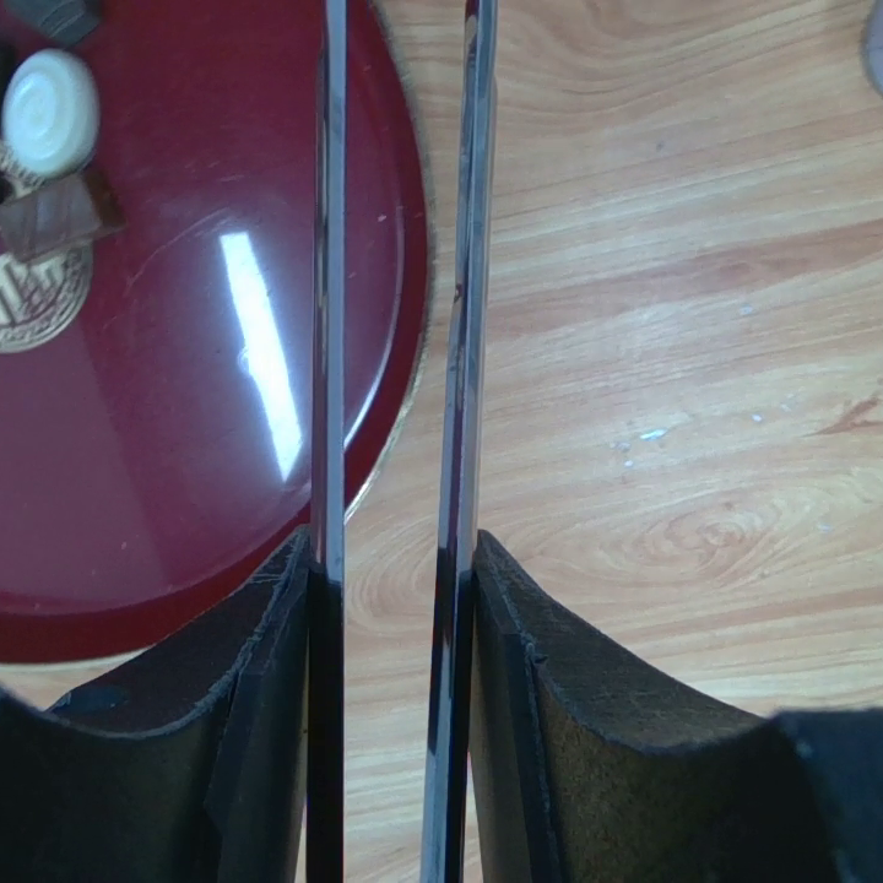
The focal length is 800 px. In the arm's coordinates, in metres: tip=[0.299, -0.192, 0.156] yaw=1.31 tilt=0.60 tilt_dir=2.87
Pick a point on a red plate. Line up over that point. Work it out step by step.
Red plate: at (61, 497)
Going straight down, the gripper lands at: (394, 408)
Error right in the picture ≈ -0.126 m
Error up in the picture ≈ -0.041 m
Picture right, in the arm's axes = (cos(yaw), sin(yaw)) = (cos(1.31), sin(1.31)) = (0.258, 0.966)
Picture up, in the arm's axes = (-sin(yaw), cos(yaw)) = (-0.966, 0.258)
Move = error right × picture right + error up × picture up = -0.126 × (0.258, 0.966) + (-0.041) × (-0.966, 0.258) = (0.007, -0.132) m
Goal = tip + move = (0.299, -0.192) + (0.007, -0.132) = (0.306, -0.324) m
Distance to move = √(0.007² + (-0.132)²) = 0.132 m
Lined up before the move (within 0.02 m)? 0.132 ≥ 0.02, so no
